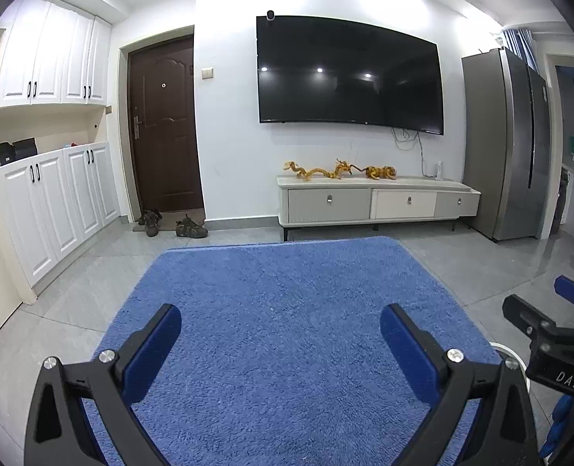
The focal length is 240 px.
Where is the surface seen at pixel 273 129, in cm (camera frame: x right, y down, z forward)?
(-9.8, -75.4, 161.7)

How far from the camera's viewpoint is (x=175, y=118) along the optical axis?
203.7 cm

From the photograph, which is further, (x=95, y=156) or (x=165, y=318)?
(x=95, y=156)

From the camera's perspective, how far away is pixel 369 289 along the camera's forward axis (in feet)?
1.32

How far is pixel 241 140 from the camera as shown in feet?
5.38

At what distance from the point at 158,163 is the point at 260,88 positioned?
4.742ft

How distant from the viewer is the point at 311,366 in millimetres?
260

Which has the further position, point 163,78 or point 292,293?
point 163,78

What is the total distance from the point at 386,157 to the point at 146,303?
1.89 metres

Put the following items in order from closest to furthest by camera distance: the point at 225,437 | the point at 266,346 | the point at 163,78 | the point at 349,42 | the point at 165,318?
the point at 165,318 < the point at 225,437 < the point at 266,346 < the point at 349,42 < the point at 163,78

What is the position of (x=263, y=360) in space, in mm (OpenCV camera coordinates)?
(-29, 161, 269)

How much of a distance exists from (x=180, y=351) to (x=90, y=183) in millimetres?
2246

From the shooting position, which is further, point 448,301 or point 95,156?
point 95,156

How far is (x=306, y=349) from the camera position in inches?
11.29

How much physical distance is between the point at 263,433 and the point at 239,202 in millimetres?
1748

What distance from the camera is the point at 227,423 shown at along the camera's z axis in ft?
0.60

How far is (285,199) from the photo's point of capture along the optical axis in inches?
59.71

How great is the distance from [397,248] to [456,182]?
189.5cm

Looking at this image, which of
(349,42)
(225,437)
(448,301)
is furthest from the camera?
(349,42)

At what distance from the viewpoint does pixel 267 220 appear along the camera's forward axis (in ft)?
6.20

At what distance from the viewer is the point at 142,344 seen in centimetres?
6.8

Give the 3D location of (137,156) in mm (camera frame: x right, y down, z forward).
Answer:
(-1639, -848, 2153)

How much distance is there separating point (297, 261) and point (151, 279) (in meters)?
0.31
